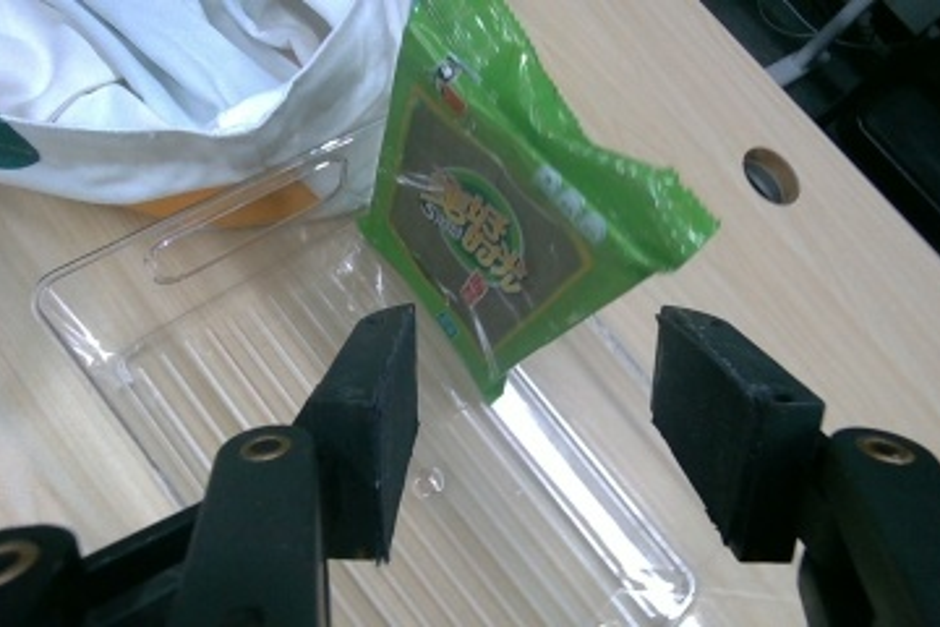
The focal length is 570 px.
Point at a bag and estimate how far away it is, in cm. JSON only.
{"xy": [116, 100], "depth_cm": 26.0}
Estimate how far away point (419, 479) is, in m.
0.262
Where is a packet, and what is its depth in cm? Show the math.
Pixel: (520, 220)
Edge pixels: (402, 47), (600, 307)
Size in pixels = √((600 - 402)² + (307 - 47)²) = 327 px
Actual size ≈ 10.6 cm
Distance = focal length × actual size / size in pixels = 570 × 10.6 / 327 = 18.5 cm
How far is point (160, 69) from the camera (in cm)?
27.8
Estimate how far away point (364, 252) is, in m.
0.295
